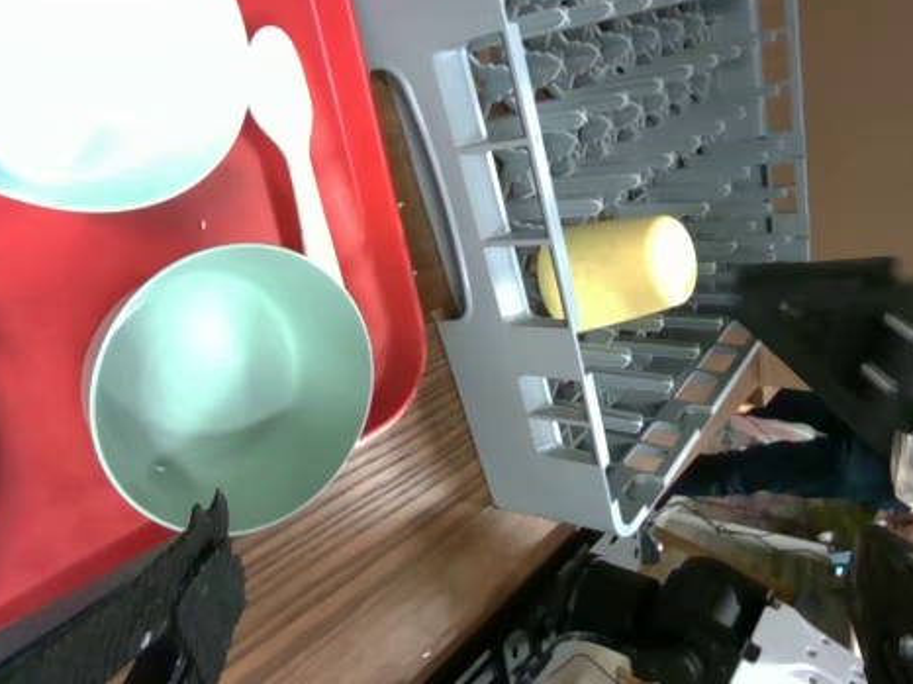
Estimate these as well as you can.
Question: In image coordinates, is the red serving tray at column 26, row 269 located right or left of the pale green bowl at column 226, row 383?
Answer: left

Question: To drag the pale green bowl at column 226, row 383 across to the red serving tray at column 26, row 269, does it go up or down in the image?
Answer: up

